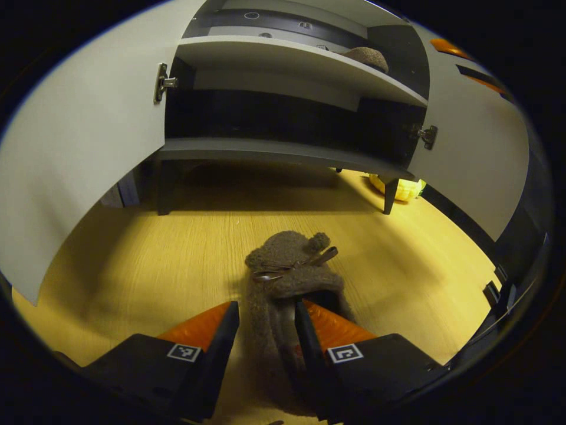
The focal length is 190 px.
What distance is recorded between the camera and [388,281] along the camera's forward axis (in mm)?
226

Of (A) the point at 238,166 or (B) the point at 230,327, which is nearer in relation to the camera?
(B) the point at 230,327

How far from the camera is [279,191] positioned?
392mm

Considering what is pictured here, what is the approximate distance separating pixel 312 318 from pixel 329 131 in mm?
562

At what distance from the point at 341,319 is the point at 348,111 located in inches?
24.10

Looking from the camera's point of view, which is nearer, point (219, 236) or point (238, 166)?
point (219, 236)

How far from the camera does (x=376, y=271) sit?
24.1 centimetres

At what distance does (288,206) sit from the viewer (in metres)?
0.348

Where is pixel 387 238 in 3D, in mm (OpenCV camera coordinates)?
(199, 55, 317)

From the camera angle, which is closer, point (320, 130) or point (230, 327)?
point (230, 327)

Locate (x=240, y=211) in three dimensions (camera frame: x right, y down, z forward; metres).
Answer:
(-0.071, -0.002, 0.308)

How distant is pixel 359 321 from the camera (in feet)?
0.551

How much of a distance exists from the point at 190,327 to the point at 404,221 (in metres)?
0.471

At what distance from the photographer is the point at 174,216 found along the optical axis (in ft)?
0.868

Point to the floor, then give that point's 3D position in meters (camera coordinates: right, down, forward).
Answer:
(157,260), at (-0.155, 0.067, 0.189)

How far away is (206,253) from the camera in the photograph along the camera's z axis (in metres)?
0.218

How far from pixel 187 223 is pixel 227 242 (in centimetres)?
7.6

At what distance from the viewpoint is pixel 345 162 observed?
0.269 meters
